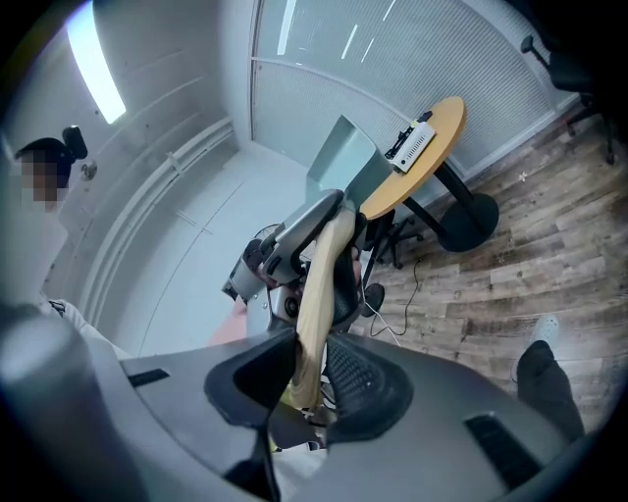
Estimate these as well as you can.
- the spot at (x=409, y=139) range from camera: 49.4 cm.
- distance between the spot at (x=372, y=273) and the spot at (x=258, y=135): 233.7 cm.
- handle position in the image: (x=316, y=294)
